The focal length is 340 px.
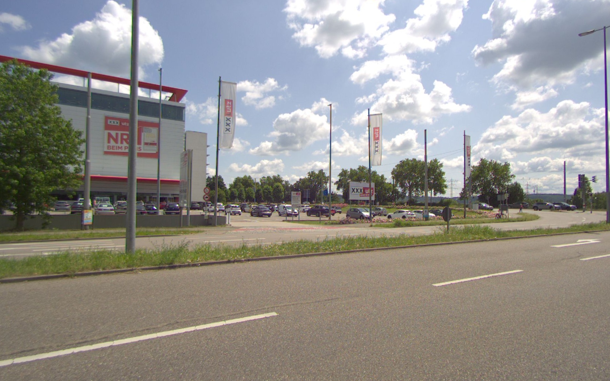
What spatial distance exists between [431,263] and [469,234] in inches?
241

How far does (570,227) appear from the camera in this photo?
17.4m

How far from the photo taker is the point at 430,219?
31954 mm

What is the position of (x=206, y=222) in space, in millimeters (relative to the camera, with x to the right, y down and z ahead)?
(-7787, 2453, 26641)

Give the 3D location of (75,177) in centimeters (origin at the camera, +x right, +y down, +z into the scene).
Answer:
(-1536, -86, 2255)

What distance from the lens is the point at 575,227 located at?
58.0ft

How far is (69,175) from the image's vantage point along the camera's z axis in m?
22.0

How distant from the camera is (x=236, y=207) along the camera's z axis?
166ft

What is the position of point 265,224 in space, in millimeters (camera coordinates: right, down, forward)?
(-3166, 2598, 27271)

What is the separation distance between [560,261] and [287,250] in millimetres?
6526

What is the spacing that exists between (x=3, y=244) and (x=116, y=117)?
70401 millimetres

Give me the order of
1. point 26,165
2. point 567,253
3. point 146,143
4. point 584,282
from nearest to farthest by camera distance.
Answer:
point 584,282 < point 567,253 < point 26,165 < point 146,143

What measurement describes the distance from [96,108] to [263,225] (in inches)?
2613

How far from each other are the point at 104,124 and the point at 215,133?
199 feet

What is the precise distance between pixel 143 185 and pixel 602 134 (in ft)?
258

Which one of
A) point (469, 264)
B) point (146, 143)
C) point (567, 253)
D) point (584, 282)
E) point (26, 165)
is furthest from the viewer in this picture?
point (146, 143)

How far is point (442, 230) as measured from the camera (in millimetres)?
13594

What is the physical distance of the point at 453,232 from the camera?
1336 centimetres

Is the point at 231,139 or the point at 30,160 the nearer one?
the point at 30,160

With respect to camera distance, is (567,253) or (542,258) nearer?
(542,258)

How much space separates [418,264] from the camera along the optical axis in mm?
7488

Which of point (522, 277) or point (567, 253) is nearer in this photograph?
point (522, 277)

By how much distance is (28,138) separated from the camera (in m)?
20.8
